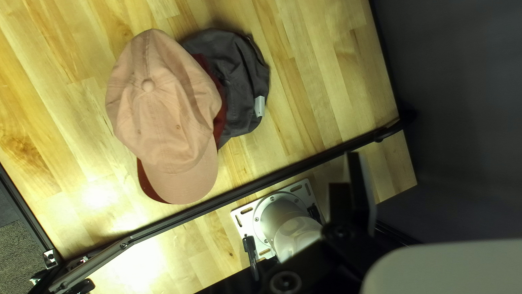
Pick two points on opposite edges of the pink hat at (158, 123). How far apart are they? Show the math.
True span ≈ 16.6 cm
Opposite edges: (127, 146), (214, 84)
Span in pixels = √((214 - 127)² + (146 - 84)²) = 107 px
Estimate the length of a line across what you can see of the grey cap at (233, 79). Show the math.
True span ≈ 18.7 cm
Opposite edges: (214, 28), (252, 130)
Span in pixels = √((252 - 214)² + (130 - 28)²) = 109 px
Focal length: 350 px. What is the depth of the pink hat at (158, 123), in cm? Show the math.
Depth = focal length × true span / span in pixels = 350 × 16.6 / 107 = 54.3 cm
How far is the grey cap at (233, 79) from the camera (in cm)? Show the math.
Depth = focal length × true span / span in pixels = 350 × 18.7 / 109 = 60.0 cm
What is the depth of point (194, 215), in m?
0.695
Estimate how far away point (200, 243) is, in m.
0.722
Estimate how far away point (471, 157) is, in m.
0.671
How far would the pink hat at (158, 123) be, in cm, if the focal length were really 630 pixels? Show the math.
Depth = focal length × true span / span in pixels = 630 × 16.6 / 107 = 97.7 cm
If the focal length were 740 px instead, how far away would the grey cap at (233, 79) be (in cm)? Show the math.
Depth = focal length × true span / span in pixels = 740 × 18.7 / 109 = 127.0 cm
